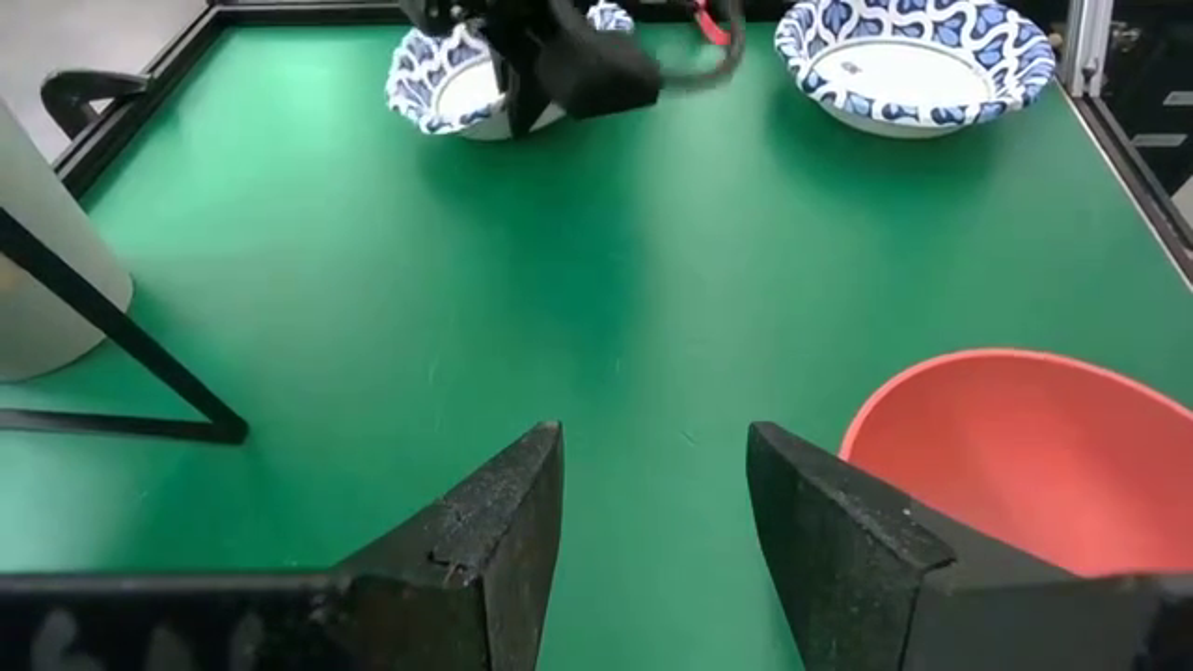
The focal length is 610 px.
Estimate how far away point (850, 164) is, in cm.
41.1
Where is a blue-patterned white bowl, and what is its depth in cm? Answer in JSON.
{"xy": [918, 68], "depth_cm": 46.6}
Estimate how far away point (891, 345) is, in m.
0.325
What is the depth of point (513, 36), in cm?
33.0
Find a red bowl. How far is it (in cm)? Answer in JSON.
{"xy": [1029, 440], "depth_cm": 25.3}
